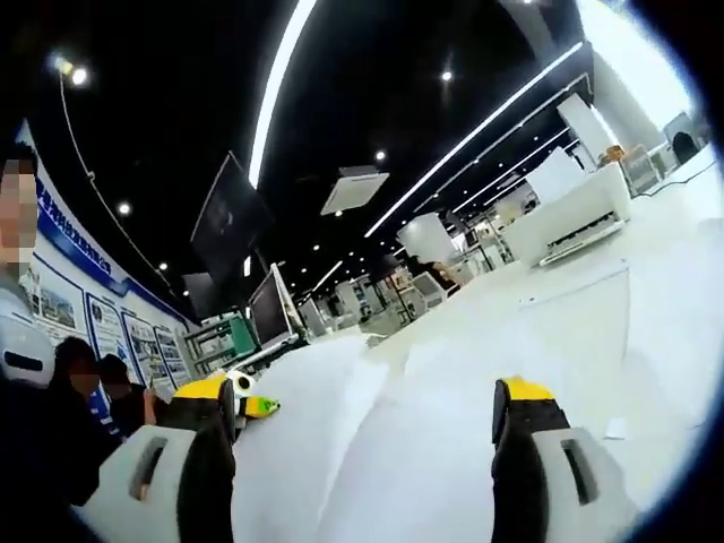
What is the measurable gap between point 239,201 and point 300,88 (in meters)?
1.997

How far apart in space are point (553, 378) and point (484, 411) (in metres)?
0.081

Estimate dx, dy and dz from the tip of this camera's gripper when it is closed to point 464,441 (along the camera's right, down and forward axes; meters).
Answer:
(0.083, 0.100, 0.039)

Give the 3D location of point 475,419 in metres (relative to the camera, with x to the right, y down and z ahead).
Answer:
(0.115, 0.147, 0.191)

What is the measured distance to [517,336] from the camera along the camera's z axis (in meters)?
0.287

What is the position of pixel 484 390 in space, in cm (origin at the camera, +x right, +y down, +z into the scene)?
(14.1, 13.4, 22.6)

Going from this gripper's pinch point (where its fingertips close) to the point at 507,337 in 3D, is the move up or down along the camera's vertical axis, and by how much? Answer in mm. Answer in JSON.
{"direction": "down", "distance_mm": 40}

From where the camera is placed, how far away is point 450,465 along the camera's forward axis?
14.4 cm

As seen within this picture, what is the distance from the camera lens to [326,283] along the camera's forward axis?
4527 millimetres

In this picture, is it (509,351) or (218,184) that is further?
(218,184)

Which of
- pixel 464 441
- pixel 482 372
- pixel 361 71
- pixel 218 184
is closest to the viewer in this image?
pixel 464 441

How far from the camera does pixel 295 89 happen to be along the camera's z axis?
182.5cm

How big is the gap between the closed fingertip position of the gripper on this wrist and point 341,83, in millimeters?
2865

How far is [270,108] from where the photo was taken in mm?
1517

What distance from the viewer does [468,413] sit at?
0.206 meters

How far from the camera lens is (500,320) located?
1.203ft

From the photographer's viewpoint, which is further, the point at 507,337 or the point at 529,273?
the point at 529,273

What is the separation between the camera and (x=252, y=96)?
163.8 cm

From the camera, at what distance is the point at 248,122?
6.253 feet

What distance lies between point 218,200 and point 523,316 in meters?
1.043

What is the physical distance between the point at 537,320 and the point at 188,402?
39.6 cm

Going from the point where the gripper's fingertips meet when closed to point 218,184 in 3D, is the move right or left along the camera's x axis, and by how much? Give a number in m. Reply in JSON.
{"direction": "left", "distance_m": 0.564}

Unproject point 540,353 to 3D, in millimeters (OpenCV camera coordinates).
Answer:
(212, 94, 216)

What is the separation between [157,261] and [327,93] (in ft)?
10.890

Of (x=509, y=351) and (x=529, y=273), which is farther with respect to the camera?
(x=529, y=273)

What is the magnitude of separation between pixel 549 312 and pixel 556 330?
0.195 feet

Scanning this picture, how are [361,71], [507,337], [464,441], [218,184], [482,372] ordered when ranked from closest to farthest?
[464,441] → [482,372] → [507,337] → [218,184] → [361,71]
